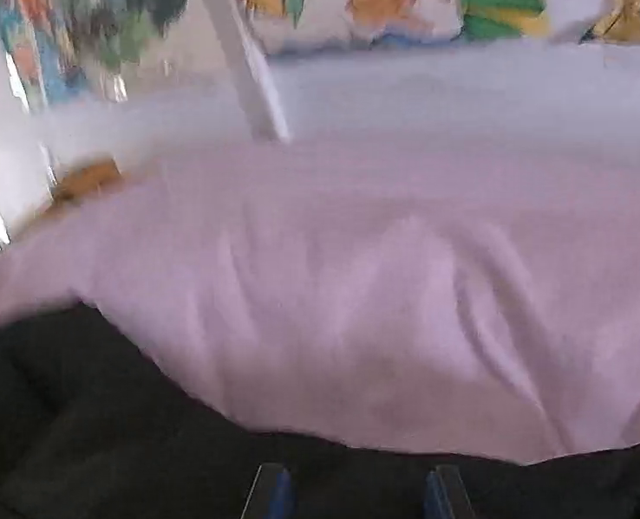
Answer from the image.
<question>is the pink sheet located at (x=454, y=302) more distant from the lens than the white rail located at (x=231, y=6)</question>
<answer>No.</answer>
<question>Does the camera see the spot at pixel (x=473, y=54) at a greater distance than the spot at pixel (x=319, y=341)?</question>
<answer>Yes.</answer>
<question>Estimate how far from the lens the spot at pixel (x=545, y=169) is.</question>
<answer>329 mm or so.</answer>
